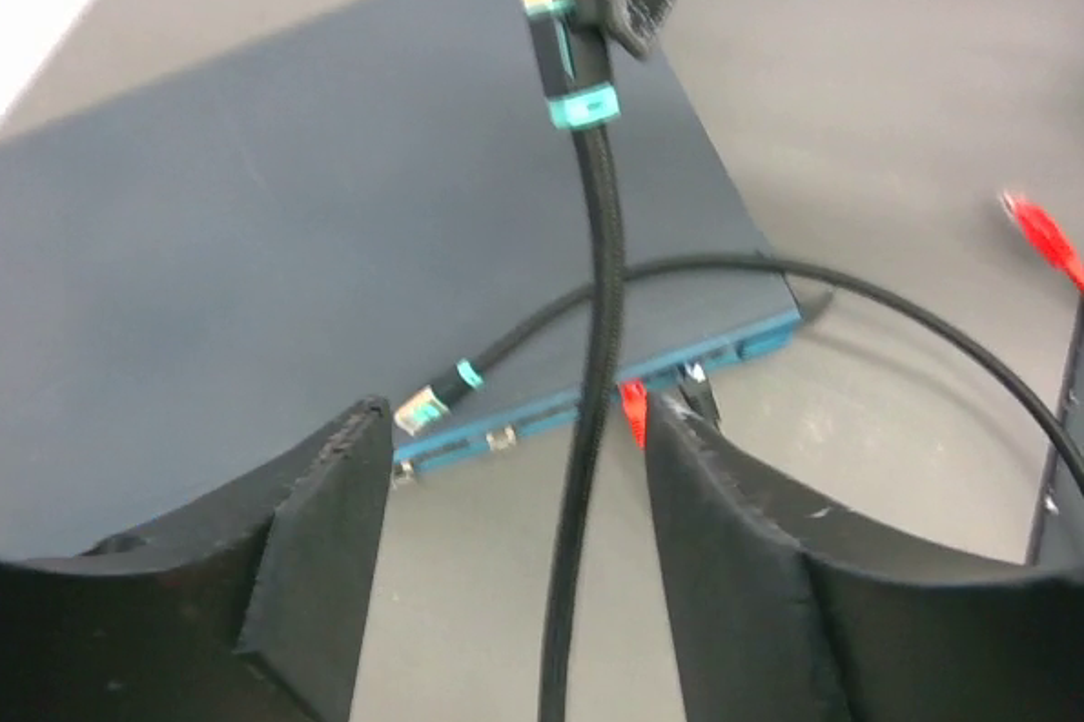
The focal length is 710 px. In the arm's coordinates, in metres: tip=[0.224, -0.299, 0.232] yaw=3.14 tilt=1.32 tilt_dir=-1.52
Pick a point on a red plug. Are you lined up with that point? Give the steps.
Red plug: pixel (1037, 226)
Going straight down, the gripper lands at: (610, 547)
Error right in the image ≈ 0.213 m
Error up in the image ≈ 0.137 m
Image right, in the arm's axes = (cos(yaw), sin(yaw)) = (cos(3.14), sin(3.14)) = (-1.000, 0.002)
Image up, in the arm's axes = (-sin(yaw), cos(yaw)) = (-0.002, -1.000)
Move = error right * image right + error up * image up = 0.213 * (-1.000, 0.002) + 0.137 * (-0.002, -1.000) = (-0.213, -0.137) m
Goal = tip + move = (0.224, -0.299) + (-0.213, -0.137) = (0.011, -0.436) m
Length of the move = sqrt((-0.213)^2 + (-0.137)^2) = 0.253 m
Lined up (within 0.02 m)? 0.253 >= 0.02, so no
